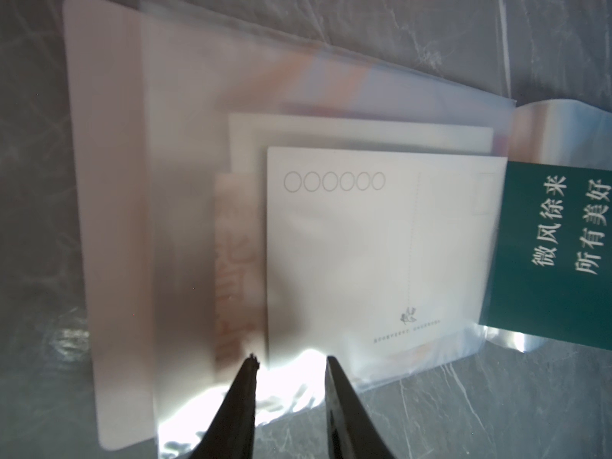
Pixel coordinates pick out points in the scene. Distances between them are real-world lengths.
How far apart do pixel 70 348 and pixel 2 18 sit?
0.10 meters

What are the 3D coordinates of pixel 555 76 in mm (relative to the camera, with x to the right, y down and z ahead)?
(169, -97, 183)

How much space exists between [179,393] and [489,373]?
0.22 meters

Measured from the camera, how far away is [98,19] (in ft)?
0.24

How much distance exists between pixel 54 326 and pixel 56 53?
8.0 cm

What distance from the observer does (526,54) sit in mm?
166

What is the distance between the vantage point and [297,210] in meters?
0.11

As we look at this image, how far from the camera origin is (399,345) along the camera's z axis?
14.4cm

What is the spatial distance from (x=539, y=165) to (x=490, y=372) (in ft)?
0.47

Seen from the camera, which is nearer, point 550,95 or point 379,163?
point 379,163

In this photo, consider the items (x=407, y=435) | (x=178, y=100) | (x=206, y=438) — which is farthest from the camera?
(x=407, y=435)

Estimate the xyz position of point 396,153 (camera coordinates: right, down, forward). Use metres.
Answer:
(0.041, -0.033, 0.120)

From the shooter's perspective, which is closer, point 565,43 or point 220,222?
point 220,222

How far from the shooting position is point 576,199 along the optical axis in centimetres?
14.2

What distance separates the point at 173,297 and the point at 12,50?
0.08 metres

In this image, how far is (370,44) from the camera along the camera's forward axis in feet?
0.38

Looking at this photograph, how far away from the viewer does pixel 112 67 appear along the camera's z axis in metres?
0.08

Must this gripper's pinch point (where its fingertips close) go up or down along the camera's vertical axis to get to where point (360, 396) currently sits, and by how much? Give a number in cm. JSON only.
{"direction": "down", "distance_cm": 3.8}

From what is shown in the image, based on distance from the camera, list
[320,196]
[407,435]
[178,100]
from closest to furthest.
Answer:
[178,100] < [320,196] < [407,435]

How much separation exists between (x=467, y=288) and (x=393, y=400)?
0.252ft

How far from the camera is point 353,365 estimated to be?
0.13 metres

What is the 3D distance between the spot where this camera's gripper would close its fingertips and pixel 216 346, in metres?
0.03

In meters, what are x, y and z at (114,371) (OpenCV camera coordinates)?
(-0.070, 0.049, 0.091)

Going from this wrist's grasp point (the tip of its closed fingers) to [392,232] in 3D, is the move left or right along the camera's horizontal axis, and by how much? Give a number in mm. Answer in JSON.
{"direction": "right", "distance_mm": 45}

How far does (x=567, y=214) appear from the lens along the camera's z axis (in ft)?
0.47

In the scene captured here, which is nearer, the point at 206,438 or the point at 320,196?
the point at 206,438

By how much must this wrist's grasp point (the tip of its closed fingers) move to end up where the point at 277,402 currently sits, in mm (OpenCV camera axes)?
(-8, 27, 25)
